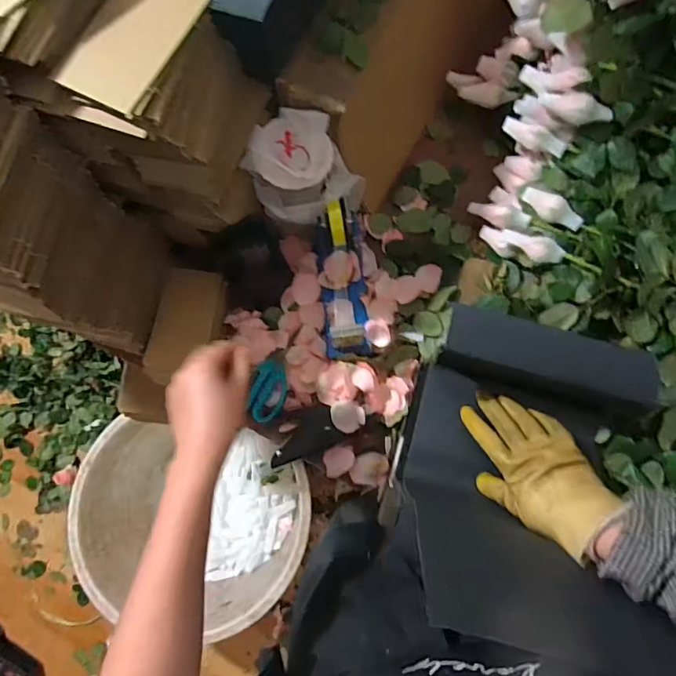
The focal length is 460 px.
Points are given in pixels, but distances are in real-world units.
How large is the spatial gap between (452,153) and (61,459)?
1.559 metres

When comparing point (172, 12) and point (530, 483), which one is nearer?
point (172, 12)

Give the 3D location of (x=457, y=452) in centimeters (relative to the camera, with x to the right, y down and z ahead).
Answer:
(13.7, 13.2, 52.8)

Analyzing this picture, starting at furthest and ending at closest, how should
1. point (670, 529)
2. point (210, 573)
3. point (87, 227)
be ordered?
point (210, 573), point (87, 227), point (670, 529)

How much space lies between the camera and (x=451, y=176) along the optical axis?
72.4 cm

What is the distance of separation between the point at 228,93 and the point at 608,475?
61.1cm

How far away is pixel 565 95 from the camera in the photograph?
0.587 m

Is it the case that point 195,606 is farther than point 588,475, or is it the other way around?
point 588,475

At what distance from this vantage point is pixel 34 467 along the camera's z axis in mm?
1548

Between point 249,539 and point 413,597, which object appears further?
point 249,539

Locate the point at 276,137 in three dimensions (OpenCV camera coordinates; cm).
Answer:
(-7.0, -22.9, 52.4)

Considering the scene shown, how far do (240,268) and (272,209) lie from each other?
0.218 m

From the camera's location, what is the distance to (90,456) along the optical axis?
115.8cm

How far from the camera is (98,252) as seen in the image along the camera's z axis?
498mm

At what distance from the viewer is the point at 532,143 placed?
2.054 ft

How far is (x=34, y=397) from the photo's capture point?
62.11 inches

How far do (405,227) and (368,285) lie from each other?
0.361 feet

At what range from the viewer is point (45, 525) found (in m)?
1.533

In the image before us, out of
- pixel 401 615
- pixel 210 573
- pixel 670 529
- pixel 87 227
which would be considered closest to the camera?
pixel 670 529

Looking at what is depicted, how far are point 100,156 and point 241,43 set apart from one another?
0.613 ft

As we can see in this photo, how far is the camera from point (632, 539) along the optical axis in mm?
380

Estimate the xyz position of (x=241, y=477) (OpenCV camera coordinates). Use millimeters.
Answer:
(-288, 415, 1368)

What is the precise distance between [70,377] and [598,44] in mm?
1639
